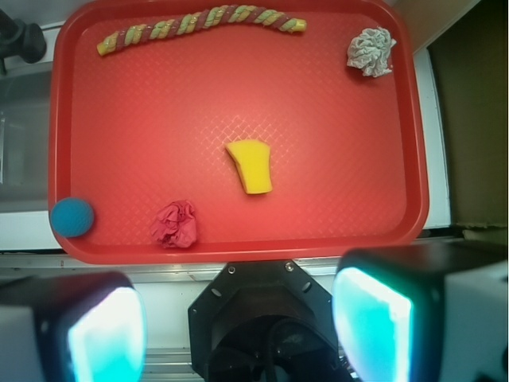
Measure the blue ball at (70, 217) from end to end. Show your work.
Real size ≈ 4.0 cm
Opposite edges: (50, 217), (93, 217)
Size in the image = 93 − 50 = 43 px
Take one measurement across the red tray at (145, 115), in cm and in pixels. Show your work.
Real size ≈ 41.1 cm
Opposite edges: (51, 131), (421, 131)
Size in the image = 421 − 51 = 370 px
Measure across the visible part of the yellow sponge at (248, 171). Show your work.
Real size ≈ 5.6 cm
Opposite edges: (247, 140), (250, 193)
Size in the image = √((250 − 247)² + (193 − 140)²) = 53 px
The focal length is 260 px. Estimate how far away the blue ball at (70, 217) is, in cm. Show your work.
Distance from the camera = focal length × real size ÷ size in the image = 260 × 4.0 ÷ 43 = 24.2 cm
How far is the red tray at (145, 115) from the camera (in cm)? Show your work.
Distance from the camera = focal length × real size ÷ size in the image = 260 × 41.1 ÷ 370 = 28.9 cm
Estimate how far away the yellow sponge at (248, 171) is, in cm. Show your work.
Distance from the camera = focal length × real size ÷ size in the image = 260 × 5.6 ÷ 53 = 27.5 cm
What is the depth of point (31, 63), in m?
0.296
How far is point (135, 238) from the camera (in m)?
0.285
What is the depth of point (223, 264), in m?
0.285
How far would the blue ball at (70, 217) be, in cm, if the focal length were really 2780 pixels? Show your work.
Distance from the camera = focal length × real size ÷ size in the image = 2780 × 4.0 ÷ 43 = 258.6 cm
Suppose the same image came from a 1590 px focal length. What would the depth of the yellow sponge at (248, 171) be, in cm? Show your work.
Distance from the camera = focal length × real size ÷ size in the image = 1590 × 5.6 ÷ 53 = 168.0 cm
